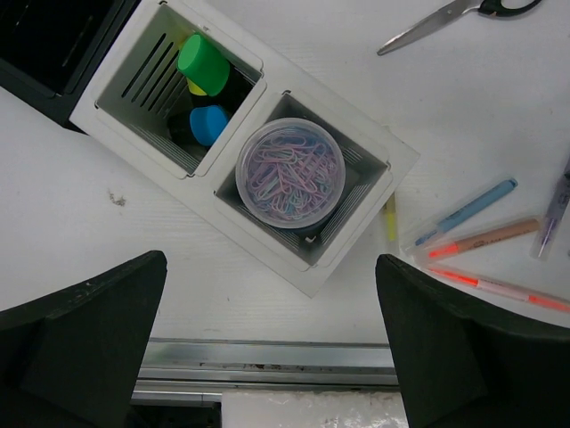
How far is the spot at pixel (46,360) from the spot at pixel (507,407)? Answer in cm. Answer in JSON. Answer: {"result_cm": 9.5}
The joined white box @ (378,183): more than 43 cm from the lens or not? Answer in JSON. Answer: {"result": false}
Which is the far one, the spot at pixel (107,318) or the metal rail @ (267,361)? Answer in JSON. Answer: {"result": "metal rail @ (267,361)"}
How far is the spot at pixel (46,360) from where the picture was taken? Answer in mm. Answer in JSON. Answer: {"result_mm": 75}
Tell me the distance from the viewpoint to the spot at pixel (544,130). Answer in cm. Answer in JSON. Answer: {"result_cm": 31.6}
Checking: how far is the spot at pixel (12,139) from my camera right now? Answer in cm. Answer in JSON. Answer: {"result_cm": 34.7}
